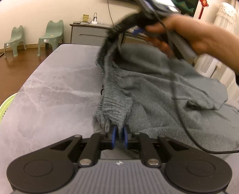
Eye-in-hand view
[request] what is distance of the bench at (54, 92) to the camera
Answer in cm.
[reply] 24.0 cm.
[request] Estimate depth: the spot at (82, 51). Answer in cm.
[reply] 44.3 cm.
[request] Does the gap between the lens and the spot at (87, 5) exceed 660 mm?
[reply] Yes.
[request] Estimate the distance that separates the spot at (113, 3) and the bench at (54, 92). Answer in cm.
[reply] 156.2 cm.
